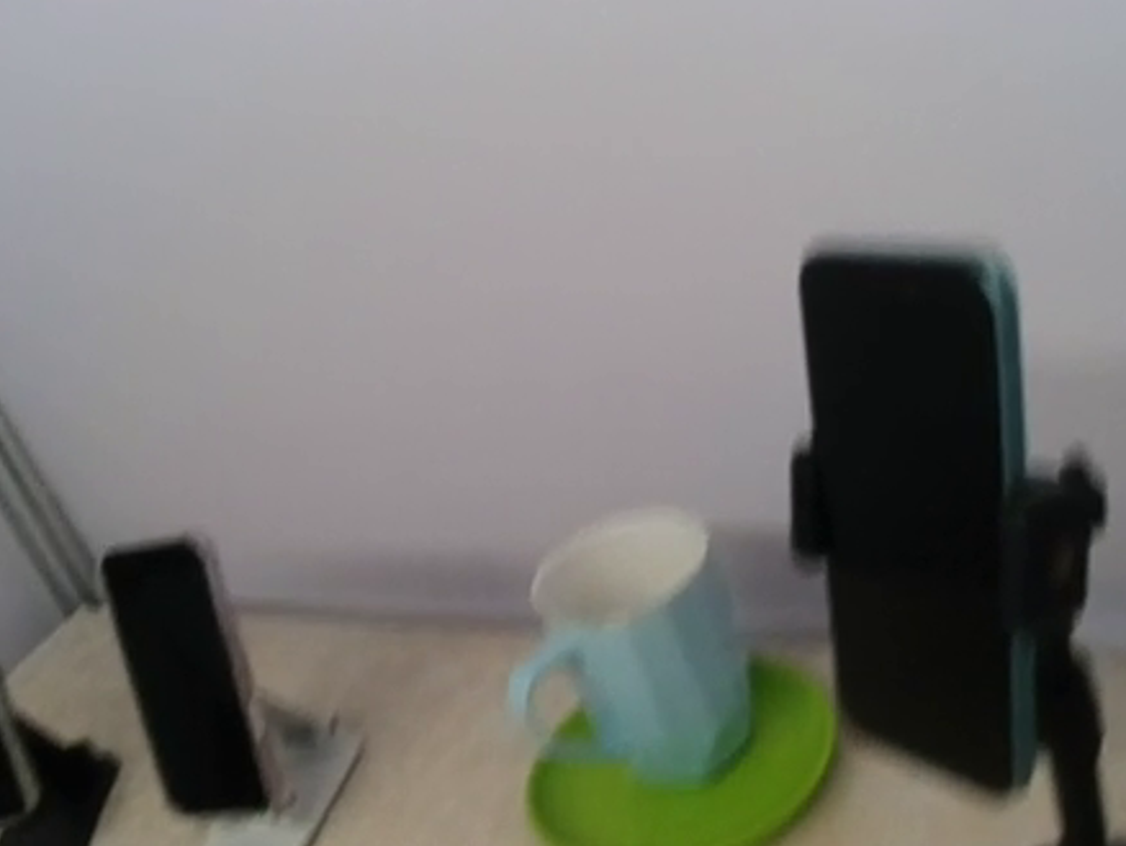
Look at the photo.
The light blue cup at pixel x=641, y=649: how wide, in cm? 9.3 centimeters
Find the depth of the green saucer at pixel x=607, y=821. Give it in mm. 606 millimeters
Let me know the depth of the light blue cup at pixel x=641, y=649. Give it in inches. 21.6 inches
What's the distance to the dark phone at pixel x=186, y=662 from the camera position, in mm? 630 millimeters
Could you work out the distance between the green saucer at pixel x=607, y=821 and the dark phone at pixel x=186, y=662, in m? 0.224 meters
